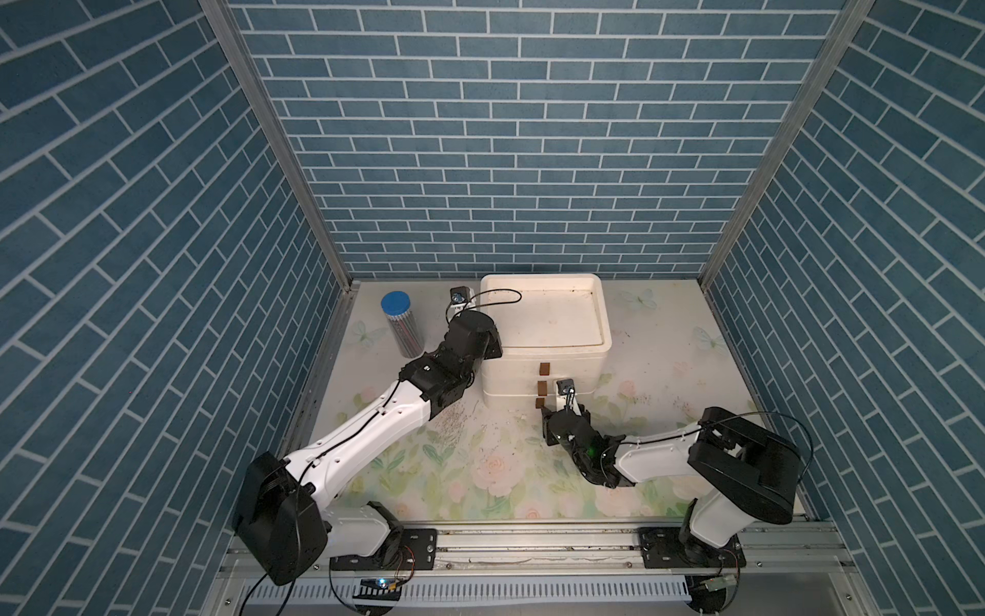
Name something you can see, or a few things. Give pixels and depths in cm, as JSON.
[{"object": "blue-lid clear straw canister", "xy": [396, 304], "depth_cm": 90.3}]
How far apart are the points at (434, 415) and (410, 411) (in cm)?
6.9
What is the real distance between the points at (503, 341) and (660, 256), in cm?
69.0
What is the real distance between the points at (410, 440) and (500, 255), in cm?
61.1
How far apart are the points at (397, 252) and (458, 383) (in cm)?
74.0
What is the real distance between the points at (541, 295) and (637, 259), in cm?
50.0
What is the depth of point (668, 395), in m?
0.99
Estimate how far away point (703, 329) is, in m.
1.12
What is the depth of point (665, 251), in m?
1.19
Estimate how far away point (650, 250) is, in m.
1.19
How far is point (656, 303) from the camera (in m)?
1.19
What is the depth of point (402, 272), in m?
1.27
